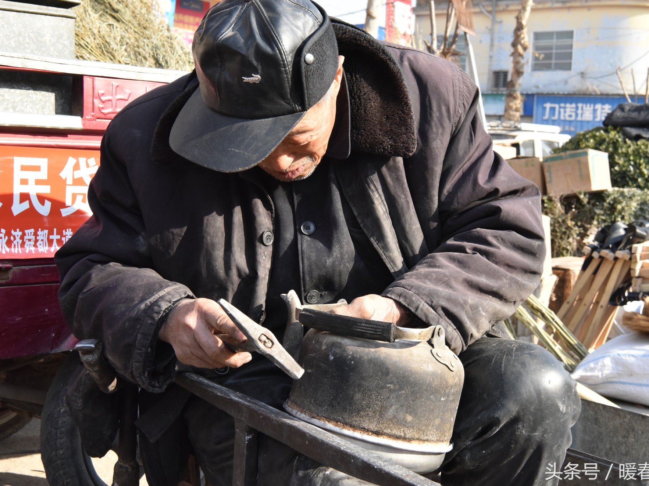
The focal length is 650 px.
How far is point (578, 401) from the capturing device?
4.88 feet

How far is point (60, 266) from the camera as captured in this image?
180 centimetres

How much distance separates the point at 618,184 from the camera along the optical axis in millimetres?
7566

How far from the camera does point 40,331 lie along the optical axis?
237 cm

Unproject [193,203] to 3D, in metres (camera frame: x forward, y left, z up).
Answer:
(1.70, 0.34, 0.10)

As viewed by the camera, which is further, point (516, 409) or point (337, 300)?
point (337, 300)

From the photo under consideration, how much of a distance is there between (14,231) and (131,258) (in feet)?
2.63

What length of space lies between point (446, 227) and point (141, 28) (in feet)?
9.47

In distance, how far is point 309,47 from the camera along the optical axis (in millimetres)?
1459

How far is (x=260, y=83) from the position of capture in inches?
56.5

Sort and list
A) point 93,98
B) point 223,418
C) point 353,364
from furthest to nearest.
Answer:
point 93,98 → point 223,418 → point 353,364

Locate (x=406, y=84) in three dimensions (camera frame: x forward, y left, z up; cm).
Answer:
(177, -22, 43)

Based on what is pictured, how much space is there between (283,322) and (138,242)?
438 millimetres

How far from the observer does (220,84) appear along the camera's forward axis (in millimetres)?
1469

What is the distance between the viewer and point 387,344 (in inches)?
50.3

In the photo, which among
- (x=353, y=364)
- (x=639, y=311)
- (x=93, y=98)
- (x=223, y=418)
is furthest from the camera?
(x=639, y=311)

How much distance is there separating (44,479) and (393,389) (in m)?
2.36

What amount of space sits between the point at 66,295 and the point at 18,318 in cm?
77

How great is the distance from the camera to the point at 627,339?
9.07ft

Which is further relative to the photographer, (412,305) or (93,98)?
(93,98)

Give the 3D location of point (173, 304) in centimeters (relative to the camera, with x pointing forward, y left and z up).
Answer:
(152, 35, -14)

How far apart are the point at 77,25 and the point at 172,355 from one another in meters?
2.35

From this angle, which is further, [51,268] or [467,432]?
[51,268]
